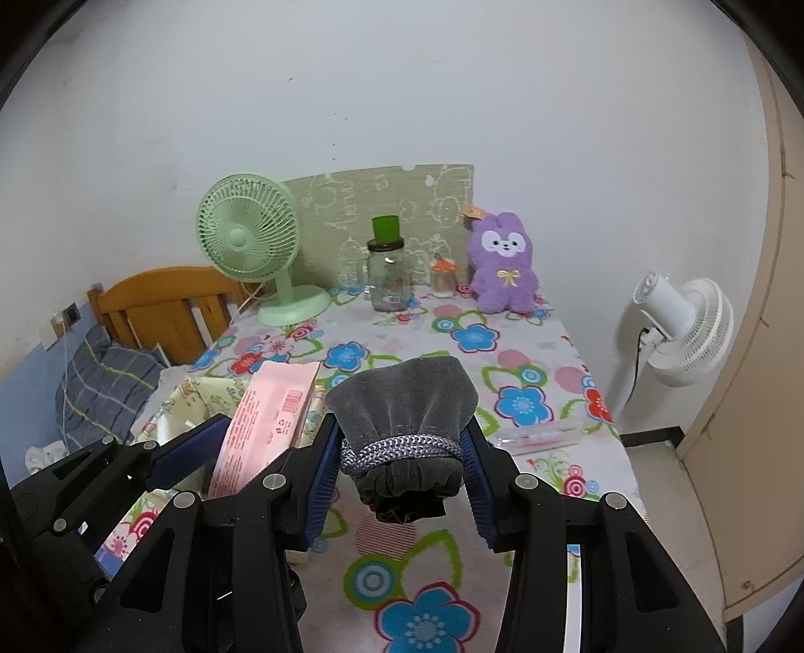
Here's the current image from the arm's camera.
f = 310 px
What would the coordinates of the grey drawstring pouch be in the camera's reference frame (x right, y down, z forward), in m?
(0.001, 0.024, 0.102)
Determine the 3D coordinates of the pink packet in the camera frame, defined as x right, y down, z forward, and express them in m.
(-0.065, 0.037, 0.143)
